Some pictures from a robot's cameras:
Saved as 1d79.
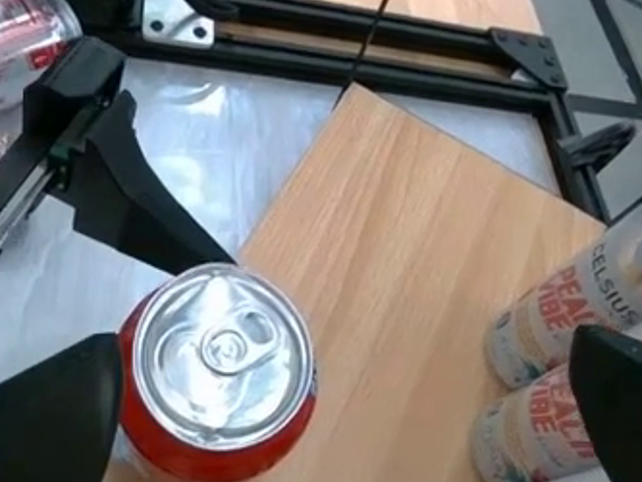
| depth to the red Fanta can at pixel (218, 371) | 17.6 cm |
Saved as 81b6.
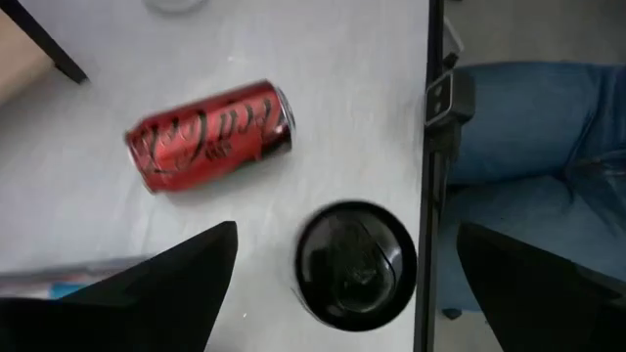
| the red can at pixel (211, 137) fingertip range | 15.2 cm |
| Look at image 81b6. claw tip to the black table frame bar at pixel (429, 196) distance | 23.1 cm |
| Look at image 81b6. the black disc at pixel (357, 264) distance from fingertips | 3.3 cm |
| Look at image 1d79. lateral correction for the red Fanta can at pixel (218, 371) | Left |
